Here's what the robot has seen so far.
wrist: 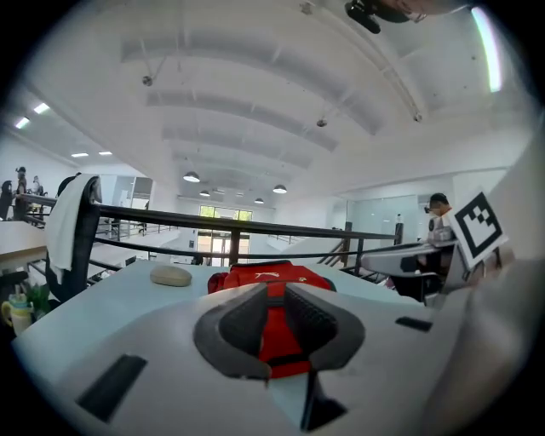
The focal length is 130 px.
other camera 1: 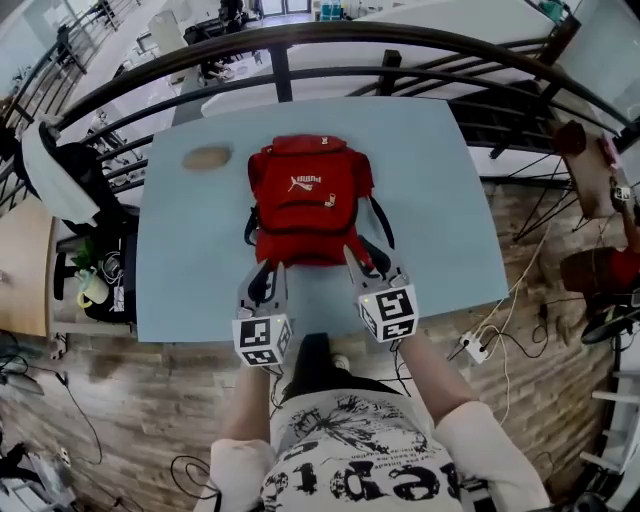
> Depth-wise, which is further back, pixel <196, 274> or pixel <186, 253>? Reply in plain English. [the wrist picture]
Pixel <186, 253>, by depth.
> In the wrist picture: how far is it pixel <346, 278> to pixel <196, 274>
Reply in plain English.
roughly 0.82 m
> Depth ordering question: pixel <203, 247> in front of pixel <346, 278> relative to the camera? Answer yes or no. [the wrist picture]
no
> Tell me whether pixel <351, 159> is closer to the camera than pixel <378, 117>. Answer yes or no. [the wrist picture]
no
